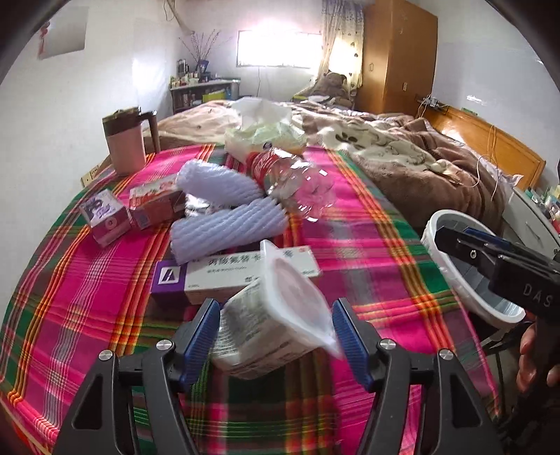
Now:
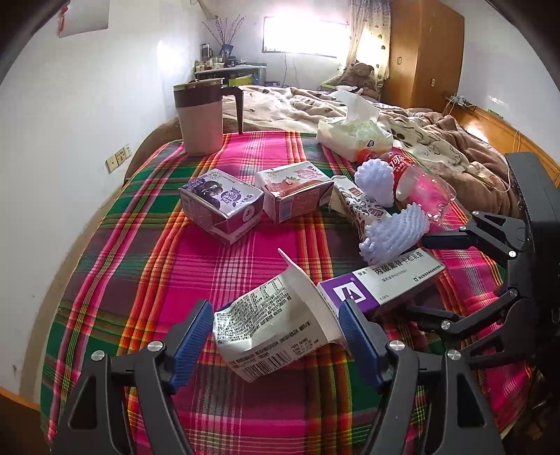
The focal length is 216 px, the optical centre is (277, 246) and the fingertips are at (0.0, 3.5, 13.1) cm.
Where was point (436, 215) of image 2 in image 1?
[306, 210]
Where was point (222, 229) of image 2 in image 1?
[95, 236]
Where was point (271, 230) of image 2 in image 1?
[135, 235]
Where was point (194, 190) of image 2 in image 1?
[85, 208]
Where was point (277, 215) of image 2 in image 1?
[136, 223]
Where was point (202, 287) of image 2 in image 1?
[80, 277]
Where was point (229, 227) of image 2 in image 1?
[95, 234]
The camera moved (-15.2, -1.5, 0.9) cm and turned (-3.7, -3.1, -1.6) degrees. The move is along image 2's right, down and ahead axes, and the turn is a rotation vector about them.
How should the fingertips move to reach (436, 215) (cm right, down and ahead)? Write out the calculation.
Match in image 1: (306, 210)
Lens distortion: too large to triangulate
Estimated depth ≈ 20.8 cm
Right of the camera ≈ 19.3 cm
Down from the camera ≈ -3.7 cm
Offset = (right, down, depth) - fingertips = (19.3, -3.7, 20.8) - (0.0, 3.5, 13.1) = (19.3, -7.2, 7.7) cm
Is that point where the fingertips would close? no
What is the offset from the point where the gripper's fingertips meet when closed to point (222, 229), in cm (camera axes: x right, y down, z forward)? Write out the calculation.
Match in image 1: (95, 236)
Lens distortion: too large to triangulate
Estimated depth ≈ 18.2 cm
Right of the camera ≈ -4.8 cm
Down from the camera ≈ -1.4 cm
Offset = (right, down, depth) - fingertips = (-4.8, -1.4, 18.2) - (0.0, 3.5, 13.1) = (-4.8, -4.9, 5.1) cm
Is that point where the fingertips would close? no
